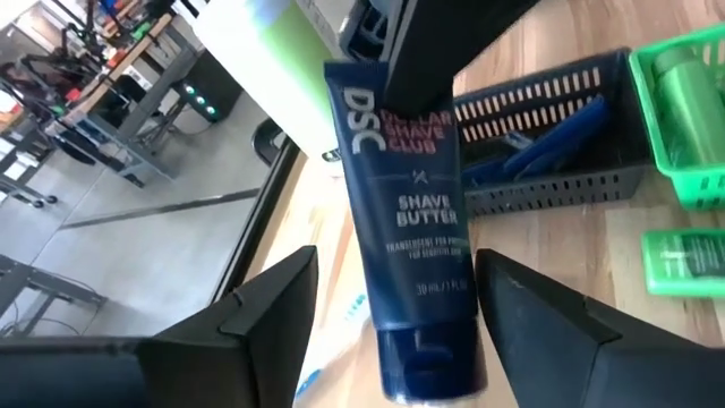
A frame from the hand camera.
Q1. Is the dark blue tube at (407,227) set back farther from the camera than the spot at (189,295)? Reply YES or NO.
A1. NO.

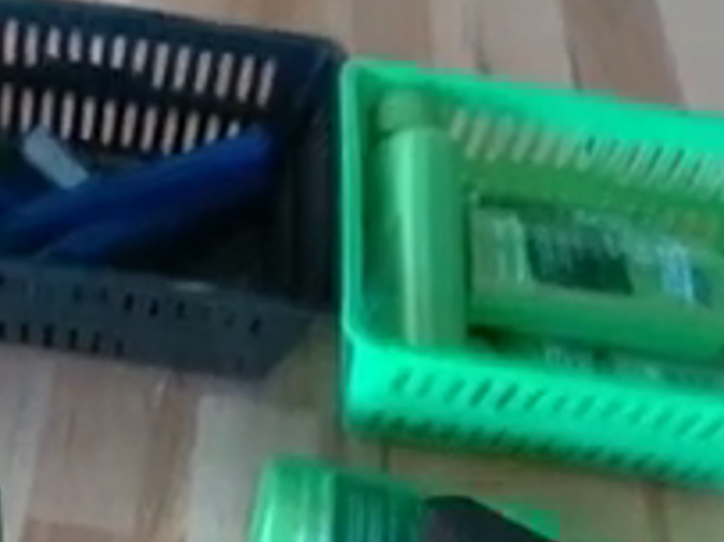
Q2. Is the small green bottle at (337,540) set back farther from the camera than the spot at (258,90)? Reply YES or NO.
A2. NO.

